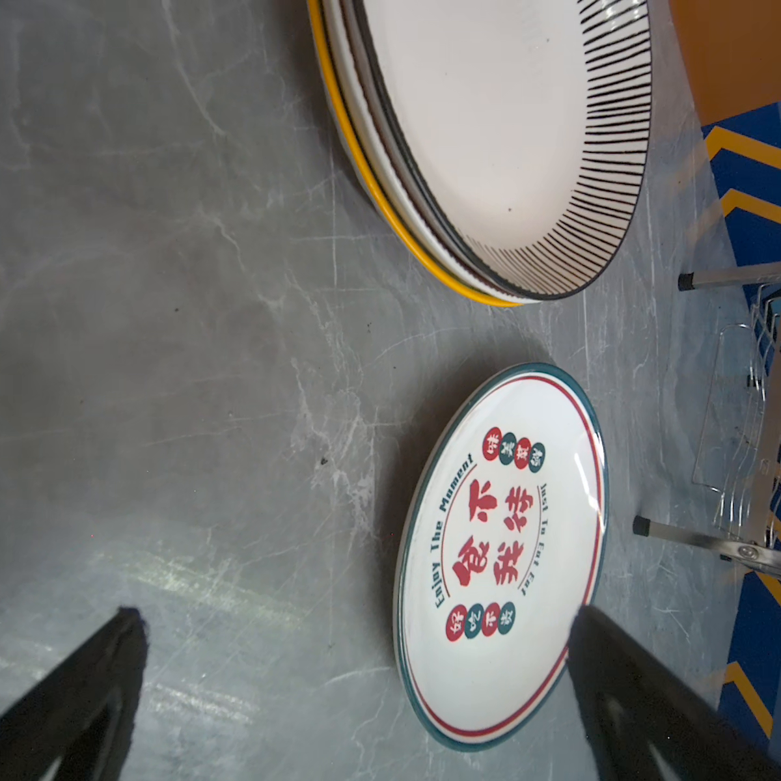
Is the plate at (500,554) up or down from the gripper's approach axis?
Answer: down
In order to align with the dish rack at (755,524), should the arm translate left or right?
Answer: right
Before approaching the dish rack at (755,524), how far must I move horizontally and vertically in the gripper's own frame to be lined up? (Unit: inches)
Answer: right by 12.0 in and down by 6.1 in
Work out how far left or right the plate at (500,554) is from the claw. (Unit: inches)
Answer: right by 3.2 in
